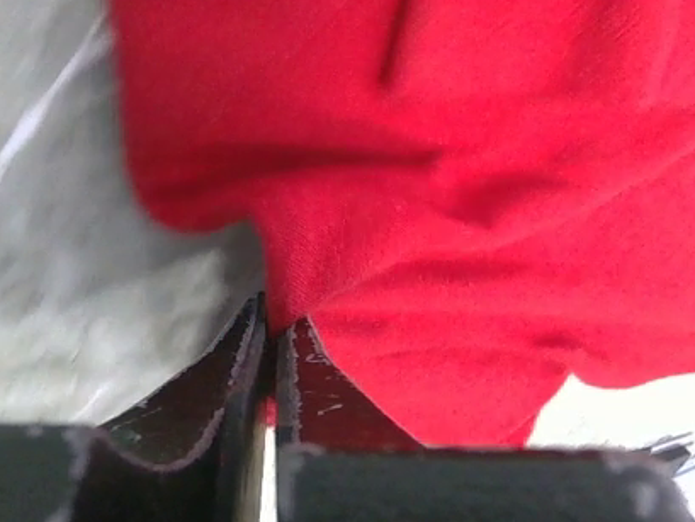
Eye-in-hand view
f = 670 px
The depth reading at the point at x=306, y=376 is ninety-nine millimetres.
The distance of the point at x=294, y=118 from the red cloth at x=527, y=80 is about seventy millimetres.
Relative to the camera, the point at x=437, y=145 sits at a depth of one hundred seventy-nine millimetres.
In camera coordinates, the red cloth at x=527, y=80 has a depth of one hundred eighty-two millimetres.
